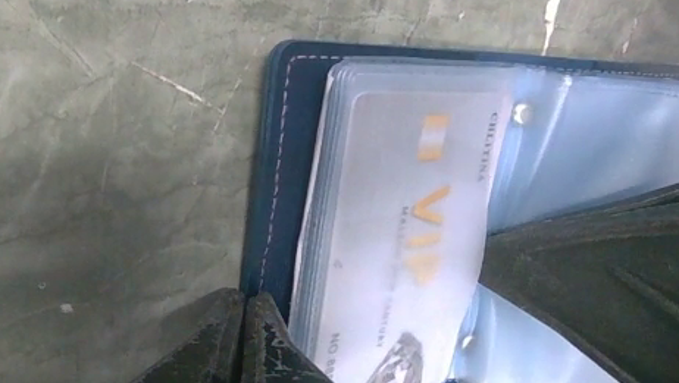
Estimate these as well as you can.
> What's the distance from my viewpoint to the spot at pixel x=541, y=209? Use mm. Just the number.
187
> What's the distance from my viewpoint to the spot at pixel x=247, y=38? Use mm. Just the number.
132
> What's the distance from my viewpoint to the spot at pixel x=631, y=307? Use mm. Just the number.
161
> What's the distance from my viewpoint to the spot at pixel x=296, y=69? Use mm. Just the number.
137
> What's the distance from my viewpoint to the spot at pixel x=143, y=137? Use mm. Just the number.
125
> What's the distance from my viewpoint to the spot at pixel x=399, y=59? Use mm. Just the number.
150
